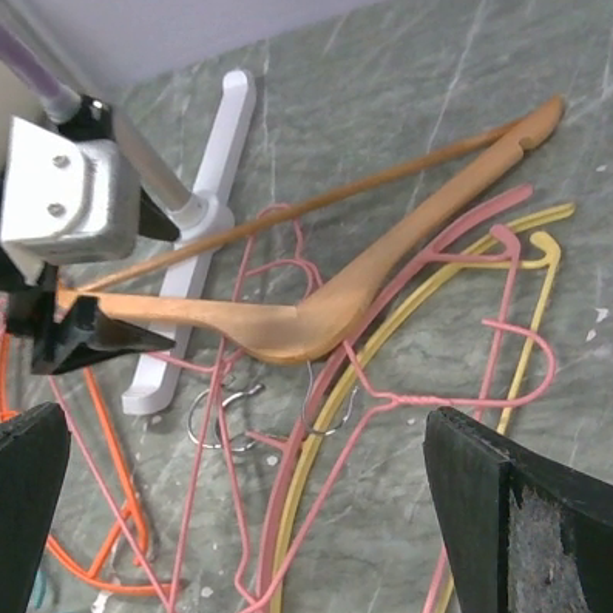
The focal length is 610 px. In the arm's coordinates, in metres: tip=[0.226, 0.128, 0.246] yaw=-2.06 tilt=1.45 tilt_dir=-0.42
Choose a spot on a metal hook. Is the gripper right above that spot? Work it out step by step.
Metal hook: at (258, 388)
Going straight down, the gripper lands at: (458, 579)
Gap right in the image ≈ -0.123 m
Gap up in the image ≈ 0.143 m
Image right, in the arm's axes = (cos(yaw), sin(yaw)) = (cos(-2.06), sin(-2.06)) = (-0.470, -0.883)
Image up, in the arm's axes = (-sin(yaw), cos(yaw)) = (0.883, -0.470)
Move = gap right × image right + gap up × image up = -0.123 × (-0.470, -0.883) + 0.143 × (0.883, -0.470) = (0.184, 0.041) m
New position = tip + move = (0.226, 0.128) + (0.184, 0.041) = (0.410, 0.169) m
Distance to move = √(0.184² + 0.041²) = 0.189 m
Lined up (within 0.02 m)? 0.189 ≥ 0.02, so no
